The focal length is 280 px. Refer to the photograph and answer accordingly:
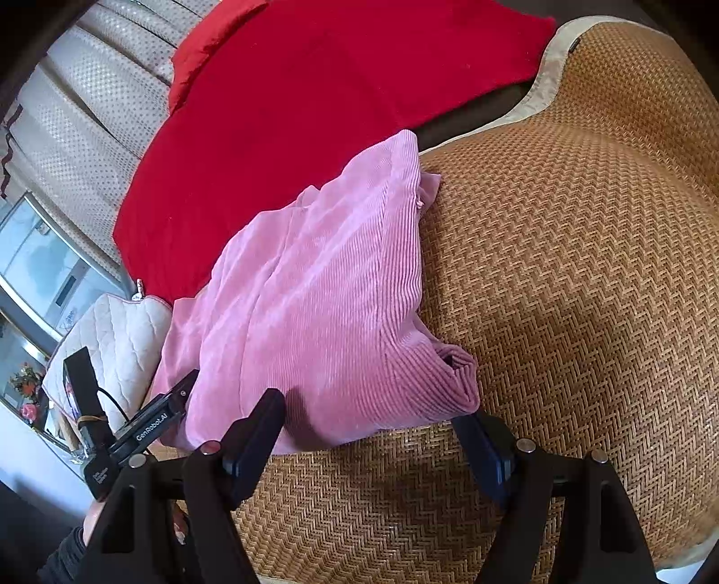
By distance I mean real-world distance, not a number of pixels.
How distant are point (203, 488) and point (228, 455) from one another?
18 millimetres

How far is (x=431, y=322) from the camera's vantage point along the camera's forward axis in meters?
0.20

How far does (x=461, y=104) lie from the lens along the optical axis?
11.79 inches

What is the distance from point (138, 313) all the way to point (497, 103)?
3.313 feet

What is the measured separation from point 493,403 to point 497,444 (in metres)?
0.07

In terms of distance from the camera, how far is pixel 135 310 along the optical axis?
2.177ft

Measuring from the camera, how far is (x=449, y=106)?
0.30 m

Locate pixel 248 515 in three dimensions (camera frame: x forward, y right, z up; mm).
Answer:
(195, -108, -194)

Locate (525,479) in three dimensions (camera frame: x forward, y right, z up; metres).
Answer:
(0.058, 0.046, -0.047)

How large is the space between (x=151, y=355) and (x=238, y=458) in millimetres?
777

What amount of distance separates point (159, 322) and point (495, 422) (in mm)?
852

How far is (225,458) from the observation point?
7.2 cm

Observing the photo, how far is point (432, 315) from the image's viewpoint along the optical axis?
0.20 meters

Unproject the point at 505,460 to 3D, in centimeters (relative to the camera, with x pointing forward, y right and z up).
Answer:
(6.8, 4.4, -4.5)

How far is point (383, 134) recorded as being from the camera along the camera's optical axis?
355 millimetres

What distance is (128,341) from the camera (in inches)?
23.77

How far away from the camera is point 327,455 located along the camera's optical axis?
191mm
